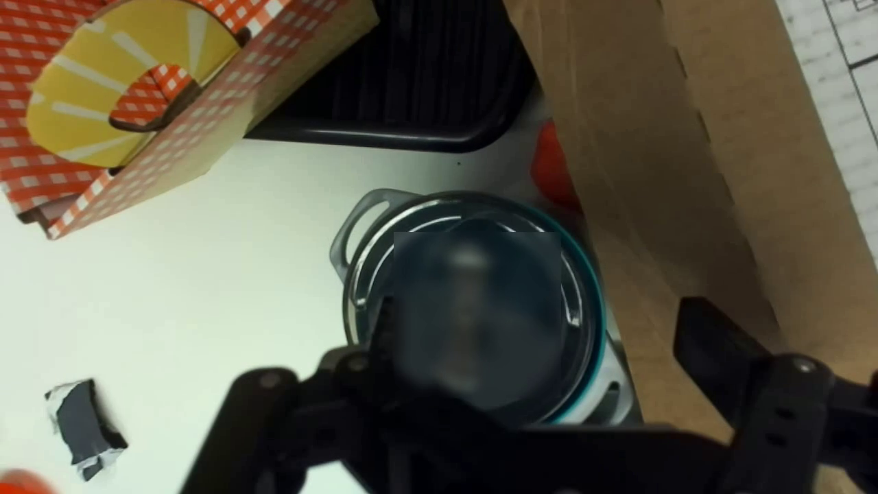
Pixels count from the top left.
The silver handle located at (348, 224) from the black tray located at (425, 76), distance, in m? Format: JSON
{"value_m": 0.104}
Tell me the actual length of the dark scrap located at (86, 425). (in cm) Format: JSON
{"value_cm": 7.4}
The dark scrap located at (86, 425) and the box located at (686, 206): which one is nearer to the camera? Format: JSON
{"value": "box"}
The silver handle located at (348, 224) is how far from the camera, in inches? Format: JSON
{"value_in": 9.2}
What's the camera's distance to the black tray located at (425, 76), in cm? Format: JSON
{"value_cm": 28.2}
